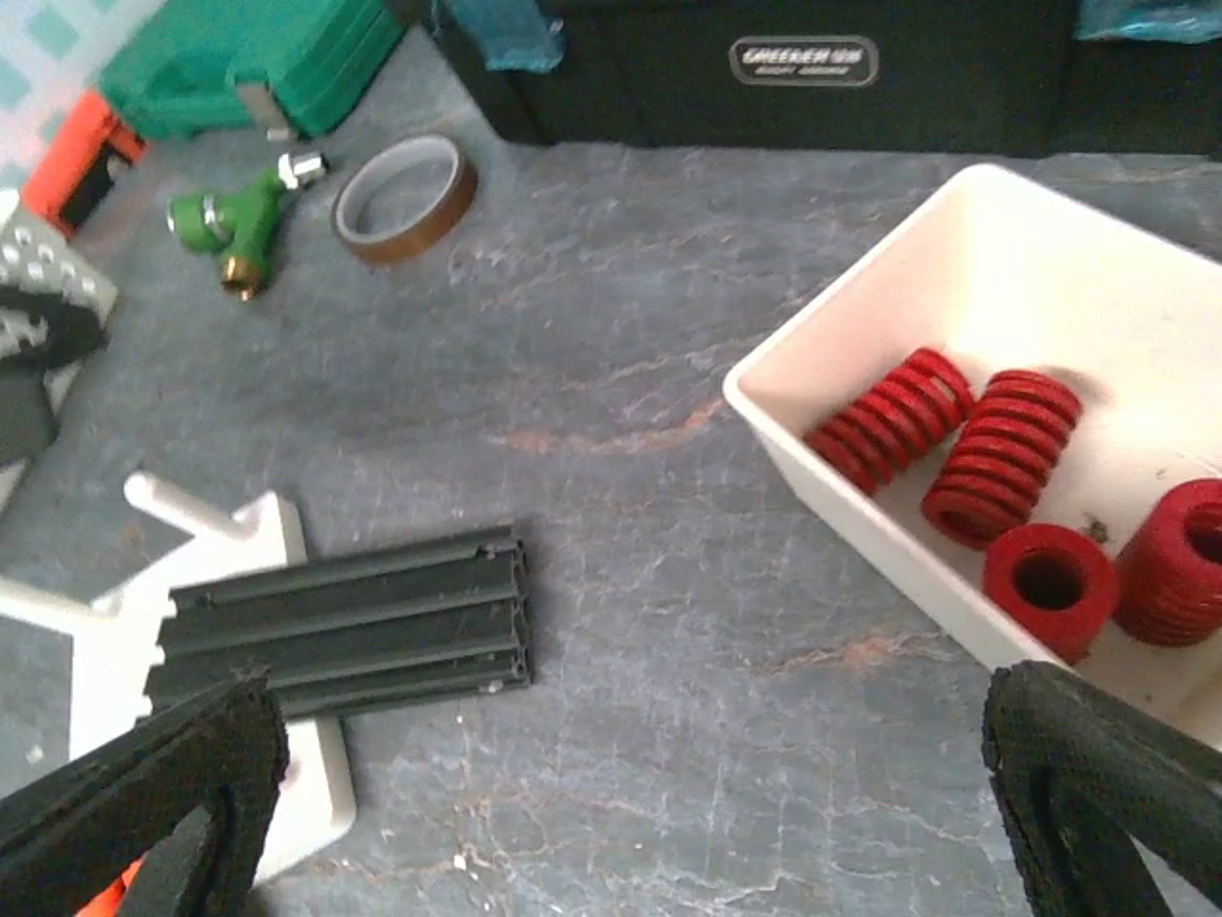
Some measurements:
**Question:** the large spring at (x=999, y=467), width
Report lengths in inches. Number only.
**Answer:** 1.1

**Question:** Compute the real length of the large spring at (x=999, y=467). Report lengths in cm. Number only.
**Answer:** 5.8

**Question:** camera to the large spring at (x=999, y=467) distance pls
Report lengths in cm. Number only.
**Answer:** 22.4

